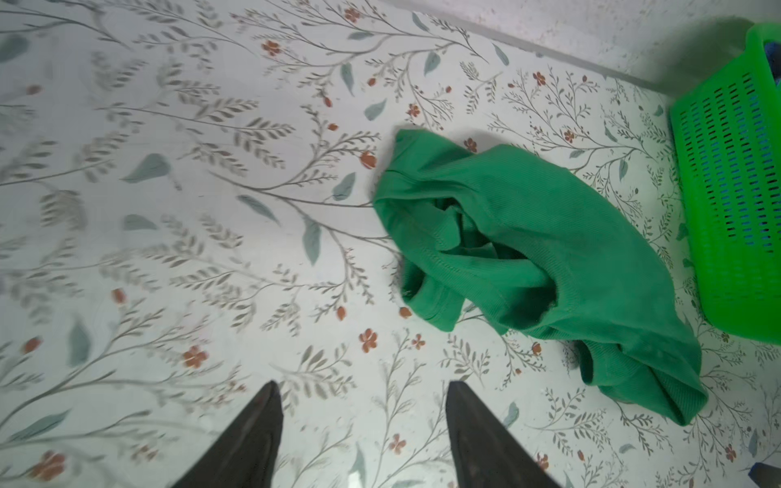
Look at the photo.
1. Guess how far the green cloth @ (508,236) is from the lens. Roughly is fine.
Roughly 10 in.
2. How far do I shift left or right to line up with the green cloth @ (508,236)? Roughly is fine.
Right 5 in.
